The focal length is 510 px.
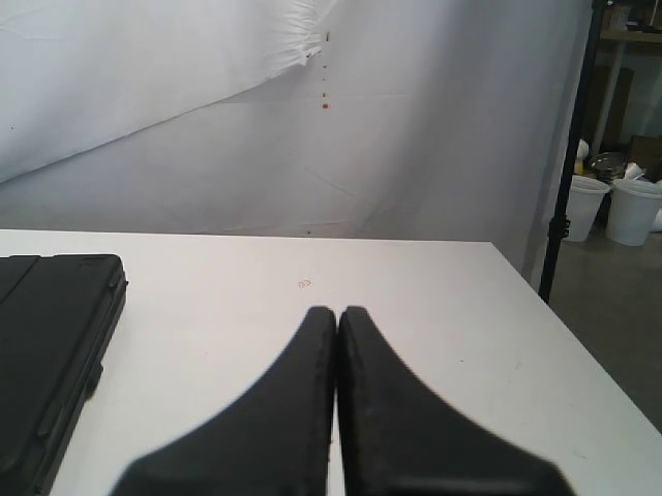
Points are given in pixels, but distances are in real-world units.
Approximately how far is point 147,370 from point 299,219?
59.0cm

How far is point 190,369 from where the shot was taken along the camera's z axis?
446mm

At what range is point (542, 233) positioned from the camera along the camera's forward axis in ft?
3.521

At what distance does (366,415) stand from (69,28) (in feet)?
3.077

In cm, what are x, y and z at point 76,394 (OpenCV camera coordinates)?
(-17.8, 11.8, 36.1)

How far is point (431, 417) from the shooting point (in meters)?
0.071

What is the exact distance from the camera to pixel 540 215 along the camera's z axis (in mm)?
1058

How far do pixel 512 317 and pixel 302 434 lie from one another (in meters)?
0.545

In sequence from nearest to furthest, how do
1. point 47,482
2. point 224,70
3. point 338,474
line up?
point 47,482 < point 338,474 < point 224,70

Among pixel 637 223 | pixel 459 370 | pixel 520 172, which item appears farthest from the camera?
pixel 637 223

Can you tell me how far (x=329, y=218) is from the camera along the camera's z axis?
39.86 inches

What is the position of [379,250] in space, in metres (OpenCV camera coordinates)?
(0.067, 0.033, 0.702)

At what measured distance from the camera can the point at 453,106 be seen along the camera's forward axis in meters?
0.955

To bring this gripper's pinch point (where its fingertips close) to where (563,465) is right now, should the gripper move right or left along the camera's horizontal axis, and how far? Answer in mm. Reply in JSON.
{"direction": "right", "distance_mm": 170}

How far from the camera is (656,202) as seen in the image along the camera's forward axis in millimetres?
2679

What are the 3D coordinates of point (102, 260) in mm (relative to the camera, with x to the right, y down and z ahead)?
(-217, 33, 489)

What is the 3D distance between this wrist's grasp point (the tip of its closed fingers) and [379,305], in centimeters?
45.3

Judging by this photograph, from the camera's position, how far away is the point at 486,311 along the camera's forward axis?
572 mm

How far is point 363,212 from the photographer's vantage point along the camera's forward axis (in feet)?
3.326

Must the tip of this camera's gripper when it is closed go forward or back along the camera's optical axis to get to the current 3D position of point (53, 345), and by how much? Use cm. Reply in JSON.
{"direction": "forward", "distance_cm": 24.9}

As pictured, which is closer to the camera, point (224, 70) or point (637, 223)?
point (224, 70)

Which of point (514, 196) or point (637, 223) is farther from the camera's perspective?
point (637, 223)

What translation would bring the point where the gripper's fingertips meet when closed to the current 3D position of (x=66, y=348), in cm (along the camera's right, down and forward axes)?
(-19.0, 5.4, 24.8)

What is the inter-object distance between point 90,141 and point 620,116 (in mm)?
3680

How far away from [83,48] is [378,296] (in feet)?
2.119

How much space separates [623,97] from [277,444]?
4137mm

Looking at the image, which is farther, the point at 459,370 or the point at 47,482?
the point at 459,370
